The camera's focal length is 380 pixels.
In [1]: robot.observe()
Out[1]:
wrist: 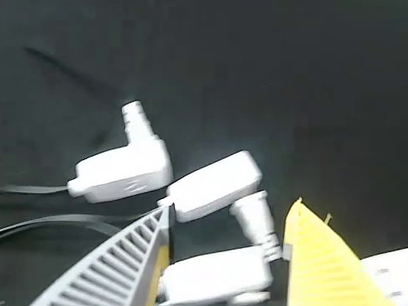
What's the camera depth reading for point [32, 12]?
32.9 cm
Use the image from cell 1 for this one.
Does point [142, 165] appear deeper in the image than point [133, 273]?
yep
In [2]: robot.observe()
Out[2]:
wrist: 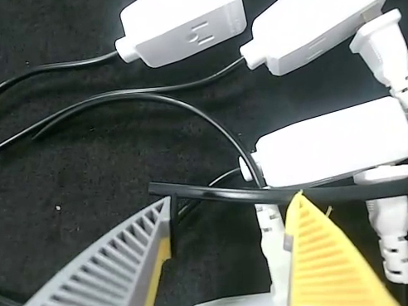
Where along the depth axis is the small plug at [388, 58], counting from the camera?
13.6 cm
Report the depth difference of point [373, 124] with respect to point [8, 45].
-6.9 cm
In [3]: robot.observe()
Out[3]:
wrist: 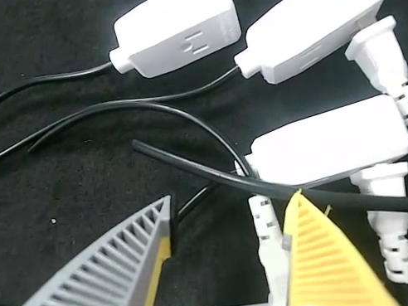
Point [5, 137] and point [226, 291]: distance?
12.5 cm
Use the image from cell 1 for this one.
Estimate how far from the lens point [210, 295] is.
18.7 cm
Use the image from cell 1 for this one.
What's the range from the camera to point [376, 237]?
23.7 cm
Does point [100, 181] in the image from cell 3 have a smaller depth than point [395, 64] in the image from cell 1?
yep
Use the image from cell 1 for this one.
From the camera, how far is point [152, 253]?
10.2 cm
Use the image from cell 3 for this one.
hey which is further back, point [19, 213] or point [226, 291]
point [19, 213]
